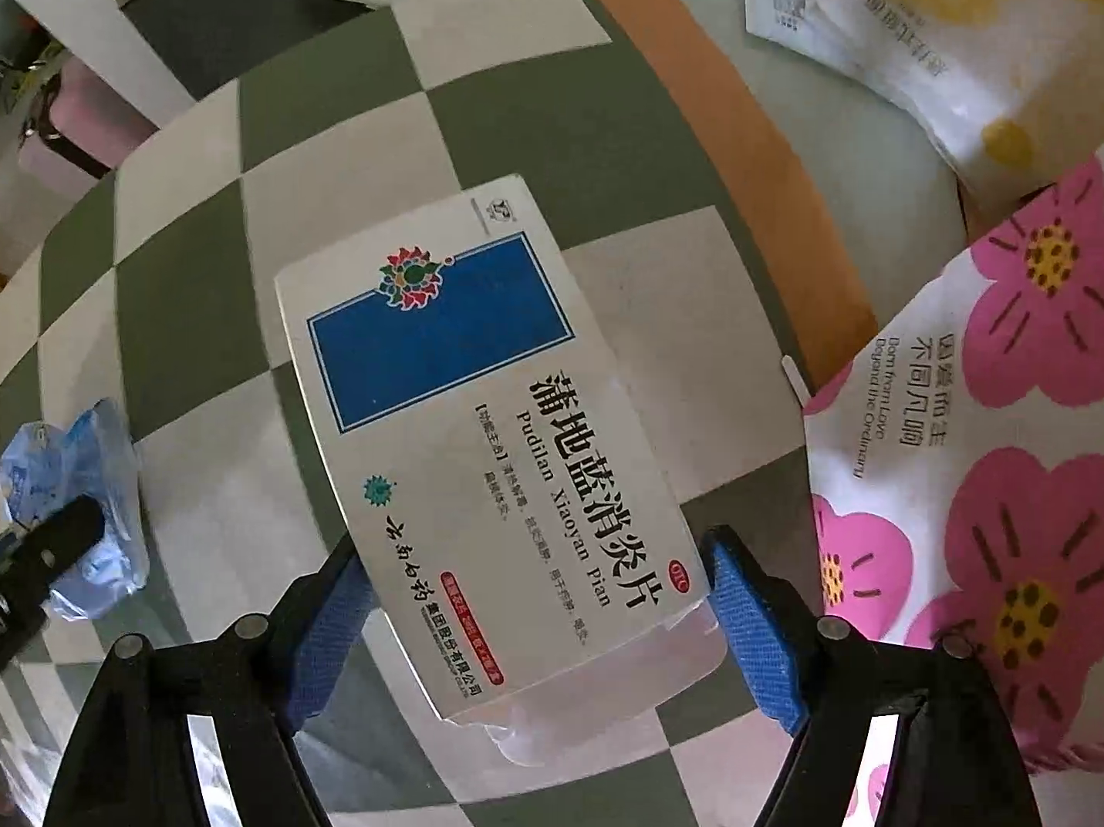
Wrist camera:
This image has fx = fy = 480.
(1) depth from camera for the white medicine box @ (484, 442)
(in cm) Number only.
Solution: 10.5
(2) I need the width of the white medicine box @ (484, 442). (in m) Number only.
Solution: 0.071
